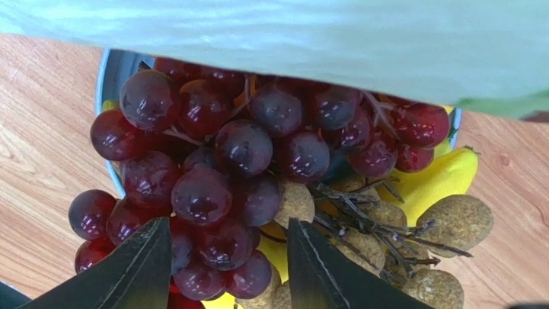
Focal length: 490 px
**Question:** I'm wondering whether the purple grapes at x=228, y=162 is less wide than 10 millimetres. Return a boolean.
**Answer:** False

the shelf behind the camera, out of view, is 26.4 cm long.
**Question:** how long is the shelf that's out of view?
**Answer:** 26.4 cm

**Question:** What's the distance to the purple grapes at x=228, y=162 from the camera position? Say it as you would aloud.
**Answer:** One hundred sixty-six millimetres.

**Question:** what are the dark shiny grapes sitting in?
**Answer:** they're sitting in a round bluish container, with some spilling over its edge.

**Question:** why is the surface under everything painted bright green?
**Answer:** it isn't, it's a light brown wood grain

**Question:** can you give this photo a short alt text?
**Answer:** a gripper reaches toward a pile of fake-looking fruit on a wood-grain surface.

